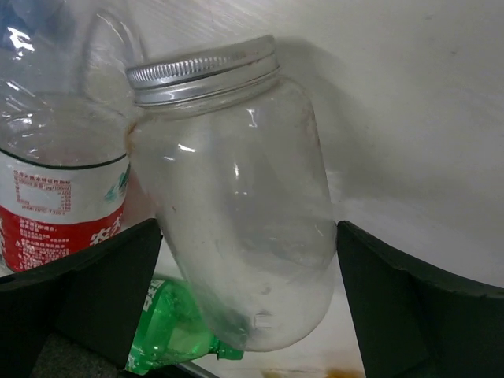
what sideways move puts the gripper in line with the silver lid near <206, 71> in centimeters? Roughly is fine. Write numbers in words.
left by one centimetre
